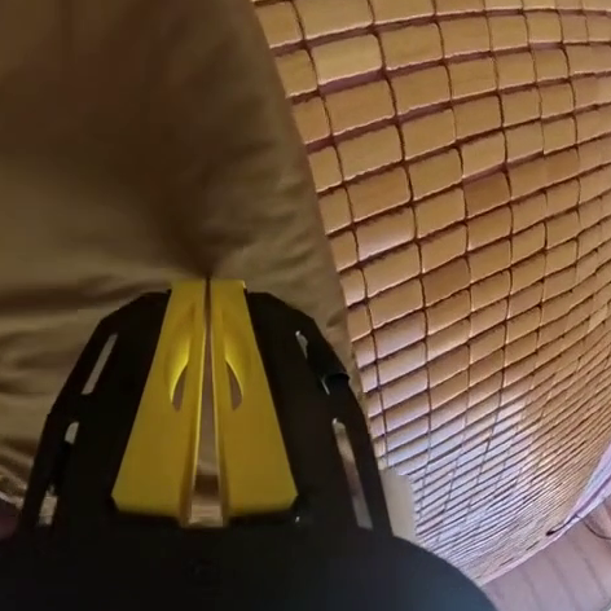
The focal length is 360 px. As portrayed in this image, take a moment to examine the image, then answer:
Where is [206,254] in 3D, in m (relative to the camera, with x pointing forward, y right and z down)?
(0.149, -0.042, -0.022)

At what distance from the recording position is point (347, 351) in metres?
0.197

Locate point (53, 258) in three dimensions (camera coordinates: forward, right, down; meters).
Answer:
(0.129, -0.107, -0.020)

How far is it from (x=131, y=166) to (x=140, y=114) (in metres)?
0.021

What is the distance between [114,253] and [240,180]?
0.062 meters

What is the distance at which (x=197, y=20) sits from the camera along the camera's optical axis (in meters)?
0.105

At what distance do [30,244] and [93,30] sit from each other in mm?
94

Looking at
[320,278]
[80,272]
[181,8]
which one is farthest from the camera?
[320,278]

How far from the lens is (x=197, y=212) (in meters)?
0.141

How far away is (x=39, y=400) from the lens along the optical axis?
6.36 inches

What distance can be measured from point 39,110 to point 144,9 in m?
0.057

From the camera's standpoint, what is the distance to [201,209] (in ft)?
0.461

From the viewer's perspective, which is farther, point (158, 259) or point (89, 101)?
point (158, 259)

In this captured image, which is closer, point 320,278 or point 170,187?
point 170,187

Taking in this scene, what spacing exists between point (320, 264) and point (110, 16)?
0.138m

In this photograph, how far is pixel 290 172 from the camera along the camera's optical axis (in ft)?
0.476

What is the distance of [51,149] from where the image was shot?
0.358 feet

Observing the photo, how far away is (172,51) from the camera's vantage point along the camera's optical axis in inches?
4.26

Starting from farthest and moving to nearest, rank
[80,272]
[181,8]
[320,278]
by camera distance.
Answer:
[320,278]
[80,272]
[181,8]

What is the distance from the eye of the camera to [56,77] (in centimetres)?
9.7

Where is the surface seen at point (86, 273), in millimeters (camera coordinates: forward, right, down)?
(136, -94, -13)
